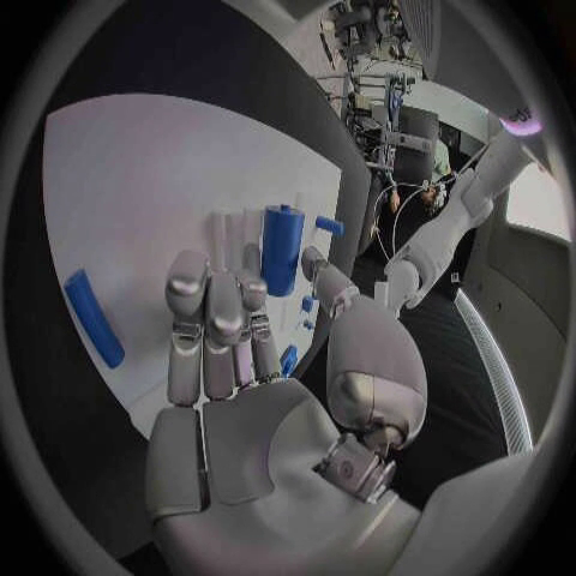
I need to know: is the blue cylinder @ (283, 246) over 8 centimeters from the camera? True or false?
true
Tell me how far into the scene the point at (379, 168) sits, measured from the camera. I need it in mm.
929 millimeters.
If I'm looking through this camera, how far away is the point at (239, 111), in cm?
Somewhere near 9 centimeters.
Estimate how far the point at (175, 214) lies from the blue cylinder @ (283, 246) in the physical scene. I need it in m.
approx 0.08 meters
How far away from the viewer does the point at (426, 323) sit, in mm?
It's roughly 1475 millimeters from the lens.
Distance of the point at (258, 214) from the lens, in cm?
Roughly 14 centimeters from the viewpoint.
